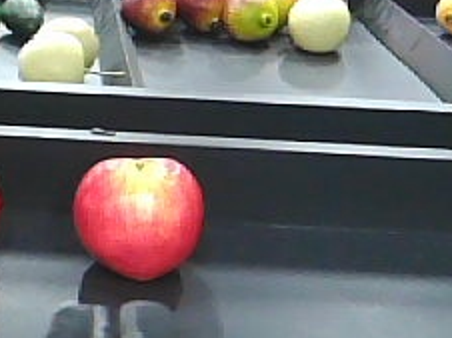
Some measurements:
Question: Not the length, the width: how wide is the red apple at pixel (x=137, y=207)? Answer in a sentence.
Answer: It's about 9.5 cm across.

Question: depth of the red apple at pixel (x=137, y=207)
Answer in a sentence.
Answer: The camera is 71.0 cm from the red apple at pixel (x=137, y=207).

